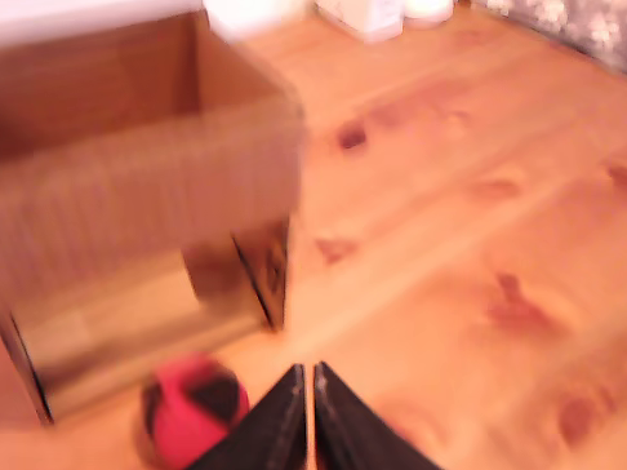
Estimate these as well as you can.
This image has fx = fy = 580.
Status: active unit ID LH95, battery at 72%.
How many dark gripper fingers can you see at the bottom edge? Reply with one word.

Two

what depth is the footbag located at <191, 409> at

It's about 291 millimeters away.

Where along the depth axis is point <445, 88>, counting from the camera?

It's roughly 600 millimeters from the lens.

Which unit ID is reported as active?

The active unit ID is LH95.

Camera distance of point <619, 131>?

563 millimeters.

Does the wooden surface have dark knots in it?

Yes, there are several dark knots in the wood.

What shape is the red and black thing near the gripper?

It is round, like a small ball.

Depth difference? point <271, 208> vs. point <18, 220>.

Estimated 68 millimeters.

